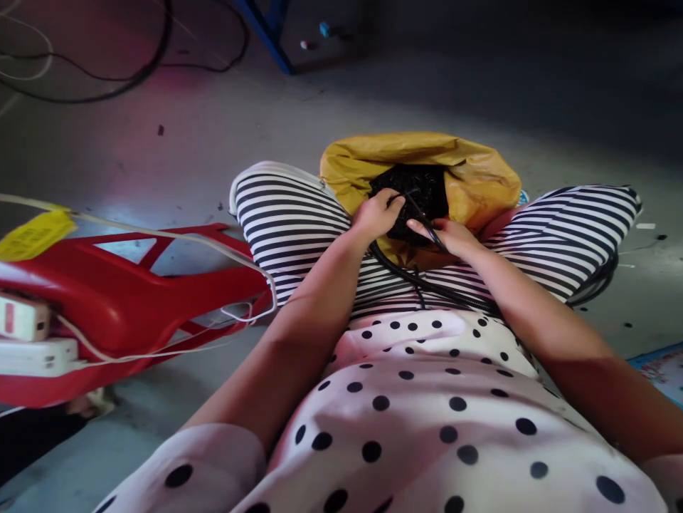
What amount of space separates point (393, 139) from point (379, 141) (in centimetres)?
3.3

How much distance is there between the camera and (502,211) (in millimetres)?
456

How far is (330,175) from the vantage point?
1.776 ft

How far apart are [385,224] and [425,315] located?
0.19 metres

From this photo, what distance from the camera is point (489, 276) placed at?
0.959 feet

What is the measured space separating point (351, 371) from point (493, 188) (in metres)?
0.57

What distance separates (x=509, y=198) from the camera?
447 mm

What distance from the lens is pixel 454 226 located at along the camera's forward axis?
1.147 feet

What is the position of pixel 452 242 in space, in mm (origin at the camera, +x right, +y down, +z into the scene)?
(173, -30, 324)

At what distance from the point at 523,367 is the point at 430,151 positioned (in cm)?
59.3

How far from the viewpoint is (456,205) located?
1.723 feet

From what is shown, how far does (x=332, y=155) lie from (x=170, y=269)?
848 mm

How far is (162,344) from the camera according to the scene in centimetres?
53.9

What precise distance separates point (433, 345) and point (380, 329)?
6.6 cm

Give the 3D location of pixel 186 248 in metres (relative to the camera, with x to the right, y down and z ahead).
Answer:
(-0.541, -0.039, 0.993)

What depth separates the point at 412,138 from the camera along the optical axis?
0.49 metres

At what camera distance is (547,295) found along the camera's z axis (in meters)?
0.24

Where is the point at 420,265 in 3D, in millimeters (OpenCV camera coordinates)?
(210, 33, 574)
